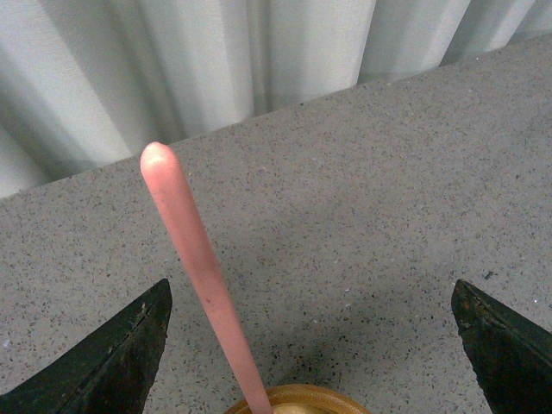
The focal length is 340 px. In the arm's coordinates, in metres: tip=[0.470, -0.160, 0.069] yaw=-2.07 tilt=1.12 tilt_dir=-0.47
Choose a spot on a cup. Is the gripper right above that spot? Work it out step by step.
Cup: at (296, 398)
Going straight down, the gripper lands at: (297, 375)
Offset right in the picture ~ -0.002 m
Offset up in the picture ~ -0.025 m
Picture right, in the arm's axes = (cos(yaw), sin(yaw)) = (cos(-2.07), sin(-2.07)) = (-0.479, -0.878)
Picture up, in the arm's axes = (-sin(yaw), cos(yaw)) = (0.878, -0.479)
Move = offset right * picture right + offset up * picture up = -0.002 * (-0.479, -0.878) + (-0.025) * (0.878, -0.479) = (-0.021, 0.014) m
New position = tip + move = (0.470, -0.160) + (-0.021, 0.014) = (0.449, -0.146) m
Length of the move = sqrt((-0.021)**2 + 0.014**2) = 0.025 m
Lined up (within 0.02 m)? 0.025 >= 0.02, so no
